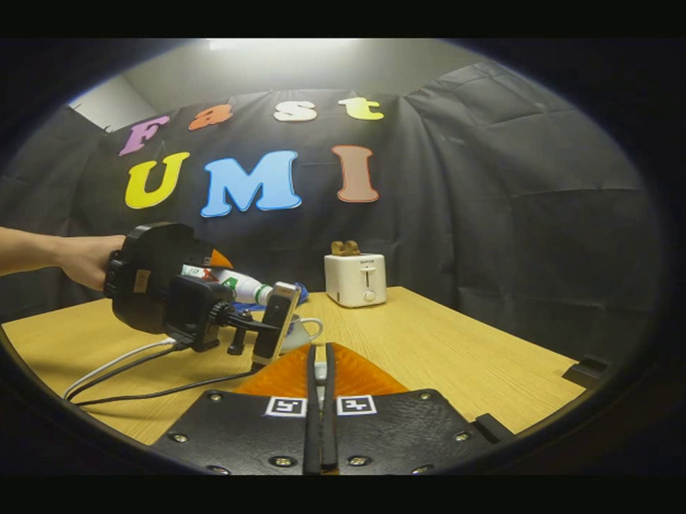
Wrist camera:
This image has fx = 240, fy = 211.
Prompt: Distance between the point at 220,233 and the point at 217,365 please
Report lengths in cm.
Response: 57.9cm

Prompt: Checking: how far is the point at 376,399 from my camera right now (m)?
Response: 0.068m

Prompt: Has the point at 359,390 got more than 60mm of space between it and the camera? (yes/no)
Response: yes

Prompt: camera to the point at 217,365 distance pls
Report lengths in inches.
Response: 9.9in

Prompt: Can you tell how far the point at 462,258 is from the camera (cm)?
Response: 66.2cm

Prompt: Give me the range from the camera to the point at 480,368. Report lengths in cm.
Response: 21.3cm

